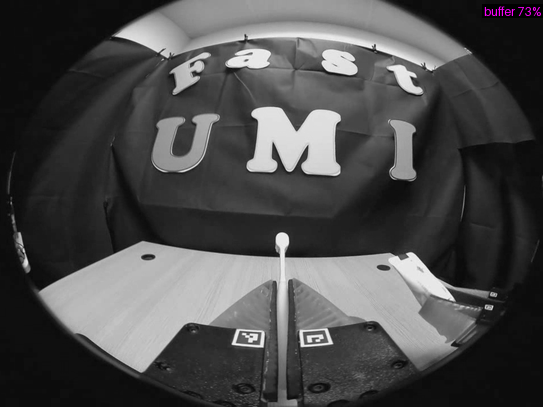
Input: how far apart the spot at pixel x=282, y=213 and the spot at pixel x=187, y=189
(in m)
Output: 0.358 metres
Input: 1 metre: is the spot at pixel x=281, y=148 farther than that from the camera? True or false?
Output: false
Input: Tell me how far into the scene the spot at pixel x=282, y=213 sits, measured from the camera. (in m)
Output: 0.604 metres
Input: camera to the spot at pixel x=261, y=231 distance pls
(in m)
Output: 0.612 metres
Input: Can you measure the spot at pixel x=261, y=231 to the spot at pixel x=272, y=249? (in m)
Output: 0.083 metres
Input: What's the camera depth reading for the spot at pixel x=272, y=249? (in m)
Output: 0.619 metres
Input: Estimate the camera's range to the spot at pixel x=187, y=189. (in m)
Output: 0.609 metres
